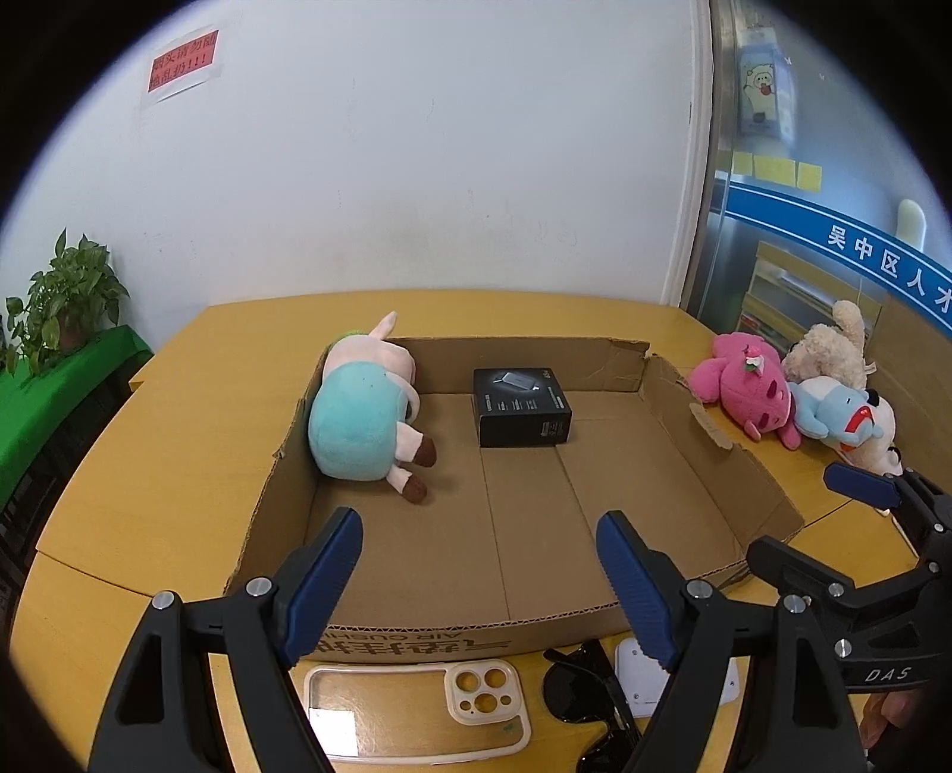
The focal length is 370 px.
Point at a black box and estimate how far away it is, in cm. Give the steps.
Location: (520, 406)
Edge pixels: (474, 408), (569, 407)
Span in pixels = √((569 − 474)² + (408 − 407)²) = 95 px
Physical span ≈ 10.3 cm
Distance = focal length × physical span ÷ span in pixels = 370 × 10.3 ÷ 95 = 40.1 cm
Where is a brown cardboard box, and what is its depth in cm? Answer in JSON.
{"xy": [491, 567], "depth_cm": 27.8}
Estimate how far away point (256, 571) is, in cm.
18.6
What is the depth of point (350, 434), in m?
0.288
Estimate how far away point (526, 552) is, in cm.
29.3
